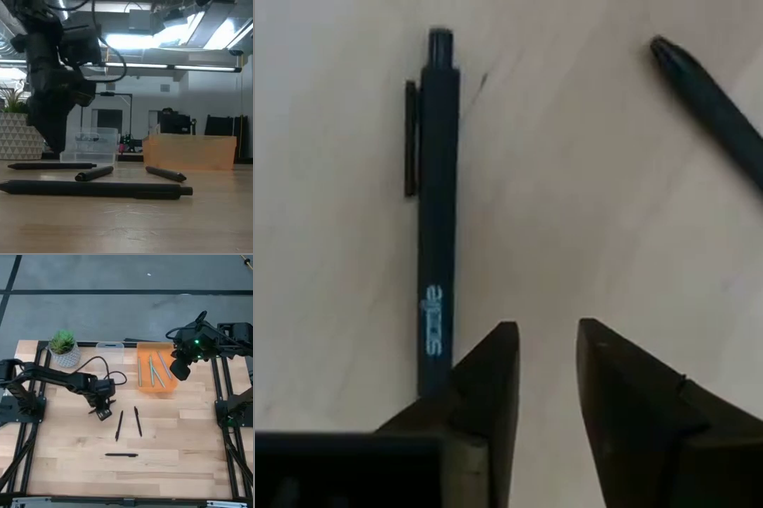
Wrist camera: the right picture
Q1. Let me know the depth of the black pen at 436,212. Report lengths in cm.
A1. 12.5 centimetres.

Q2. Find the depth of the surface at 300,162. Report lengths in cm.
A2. 11.9 centimetres.

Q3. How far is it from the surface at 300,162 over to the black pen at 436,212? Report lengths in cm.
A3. 3.8 centimetres.

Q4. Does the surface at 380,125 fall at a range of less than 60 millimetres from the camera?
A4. No.

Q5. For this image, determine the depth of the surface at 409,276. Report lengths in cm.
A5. 13.1 centimetres.

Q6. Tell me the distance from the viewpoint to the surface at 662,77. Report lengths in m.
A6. 0.142 metres.

